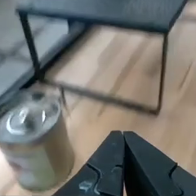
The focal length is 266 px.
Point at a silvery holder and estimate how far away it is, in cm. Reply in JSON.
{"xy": [33, 145], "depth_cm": 25.9}
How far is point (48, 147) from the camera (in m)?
0.27
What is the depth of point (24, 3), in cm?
36.9
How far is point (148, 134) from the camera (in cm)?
35.3
